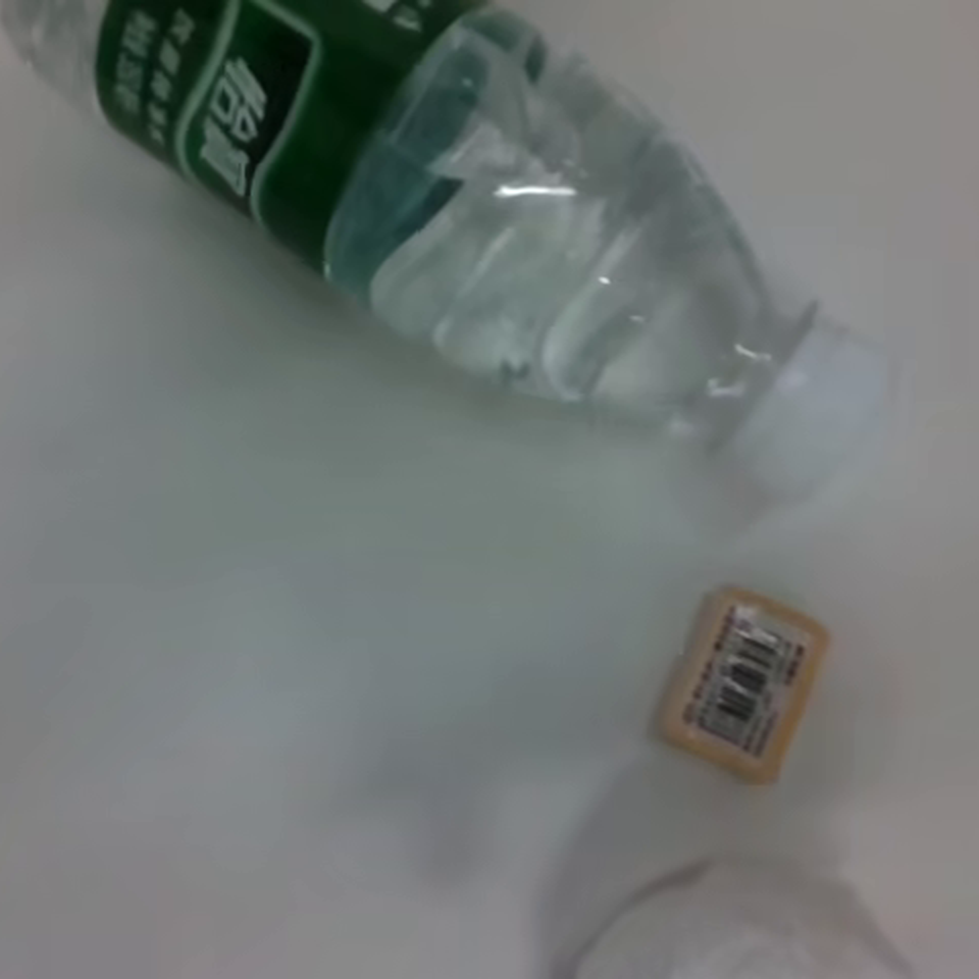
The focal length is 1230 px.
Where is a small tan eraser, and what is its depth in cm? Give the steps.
Pixel: (747, 672)
Edges: (711, 762), (775, 603)
Size in the image = √((775 − 711)² + (762 − 603)²) = 171 px
Real size ≈ 3.2 cm
Distance from the camera = focal length × real size / size in the image = 1230 × 3.2 / 171 = 23.0 cm
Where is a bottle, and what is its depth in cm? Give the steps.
Pixel: (447, 164)
Edges: (370, 307), (552, 51)
Size in the image = √((552 − 370)² + (307 − 51)²) = 314 px
Real size ≈ 5.4 cm
Distance from the camera = focal length × real size / size in the image = 1230 × 5.4 / 314 = 21.2 cm
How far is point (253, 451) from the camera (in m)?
0.255
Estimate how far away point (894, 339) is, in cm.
25.7
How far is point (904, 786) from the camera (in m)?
0.237
